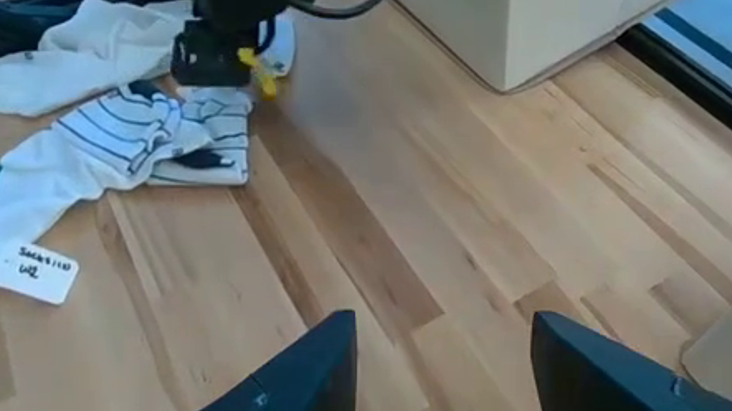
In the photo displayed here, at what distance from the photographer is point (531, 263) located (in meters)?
0.393

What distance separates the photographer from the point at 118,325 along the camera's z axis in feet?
1.259

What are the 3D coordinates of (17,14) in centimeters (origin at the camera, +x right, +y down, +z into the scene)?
(-33.4, -18.3, 55.2)

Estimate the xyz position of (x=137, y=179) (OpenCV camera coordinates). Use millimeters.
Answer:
(-184, -21, 451)

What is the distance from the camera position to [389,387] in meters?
0.344

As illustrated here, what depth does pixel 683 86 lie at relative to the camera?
493 mm

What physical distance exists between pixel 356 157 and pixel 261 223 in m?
0.099

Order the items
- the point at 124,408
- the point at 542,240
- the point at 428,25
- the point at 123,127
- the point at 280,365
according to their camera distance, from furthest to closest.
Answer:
1. the point at 428,25
2. the point at 123,127
3. the point at 542,240
4. the point at 124,408
5. the point at 280,365

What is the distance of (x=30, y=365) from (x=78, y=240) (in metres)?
0.102

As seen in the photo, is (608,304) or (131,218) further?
(131,218)

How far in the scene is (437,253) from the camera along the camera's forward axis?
40.3 cm

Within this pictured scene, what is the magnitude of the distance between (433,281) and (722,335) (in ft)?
0.609

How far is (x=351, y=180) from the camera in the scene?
45.1 centimetres

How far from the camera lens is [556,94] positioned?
49.9cm

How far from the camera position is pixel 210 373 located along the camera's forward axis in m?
0.358

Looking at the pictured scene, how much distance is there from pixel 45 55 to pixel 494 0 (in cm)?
43.2

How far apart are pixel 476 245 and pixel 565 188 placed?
9.5cm

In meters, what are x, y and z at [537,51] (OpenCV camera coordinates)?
(0.154, -0.137, 0.478)

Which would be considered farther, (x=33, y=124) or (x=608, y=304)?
(x=33, y=124)

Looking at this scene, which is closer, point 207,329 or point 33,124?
point 207,329

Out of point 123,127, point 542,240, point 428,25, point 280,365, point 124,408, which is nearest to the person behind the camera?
point 280,365

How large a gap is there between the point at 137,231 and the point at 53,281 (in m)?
0.067

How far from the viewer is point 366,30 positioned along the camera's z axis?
57.3 centimetres
